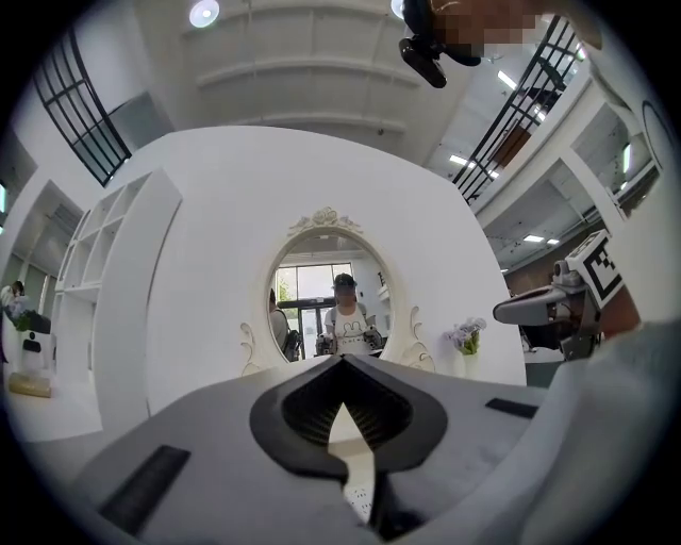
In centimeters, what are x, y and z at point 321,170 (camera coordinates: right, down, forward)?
(-11.0, -60.1, 84.8)

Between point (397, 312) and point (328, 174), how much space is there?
81.8 cm

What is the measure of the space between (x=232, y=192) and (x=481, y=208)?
388.9 centimetres

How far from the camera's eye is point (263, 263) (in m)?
0.56

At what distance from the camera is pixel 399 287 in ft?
1.92

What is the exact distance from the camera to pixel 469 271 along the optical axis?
0.69 metres

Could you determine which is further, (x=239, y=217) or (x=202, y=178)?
(x=202, y=178)

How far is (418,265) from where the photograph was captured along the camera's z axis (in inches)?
25.80

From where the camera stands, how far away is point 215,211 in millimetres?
662

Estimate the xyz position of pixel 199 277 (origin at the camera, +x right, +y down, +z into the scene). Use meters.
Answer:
(-0.575, 0.019, 0.530)

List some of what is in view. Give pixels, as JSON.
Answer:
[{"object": "mirror", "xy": [331, 303]}]

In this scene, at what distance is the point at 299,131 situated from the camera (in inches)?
42.64

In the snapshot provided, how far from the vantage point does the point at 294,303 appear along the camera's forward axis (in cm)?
56.8

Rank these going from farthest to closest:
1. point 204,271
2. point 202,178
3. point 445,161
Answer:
point 445,161 → point 202,178 → point 204,271

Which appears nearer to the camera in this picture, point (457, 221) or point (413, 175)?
point (457, 221)

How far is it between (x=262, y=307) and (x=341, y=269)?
32.5 cm

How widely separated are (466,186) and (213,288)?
14.906 feet

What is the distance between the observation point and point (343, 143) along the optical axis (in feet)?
3.42
